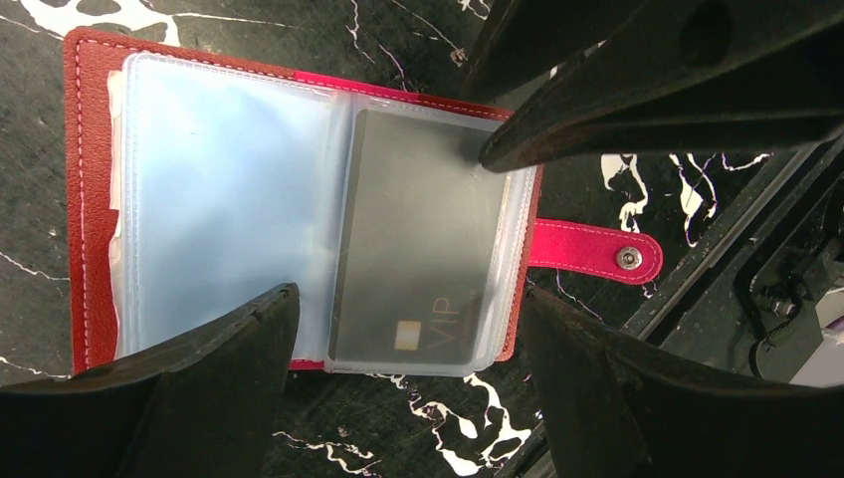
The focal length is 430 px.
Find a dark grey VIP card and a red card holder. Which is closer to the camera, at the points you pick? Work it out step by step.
Dark grey VIP card: at (417, 249), depth: about 14.8 cm
Red card holder: at (90, 200), depth: about 11.8 cm
Comparison: 11.8 < 14.8
Closer to the camera: red card holder
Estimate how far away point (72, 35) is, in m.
0.113
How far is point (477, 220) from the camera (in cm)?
15.2
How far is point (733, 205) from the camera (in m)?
0.241
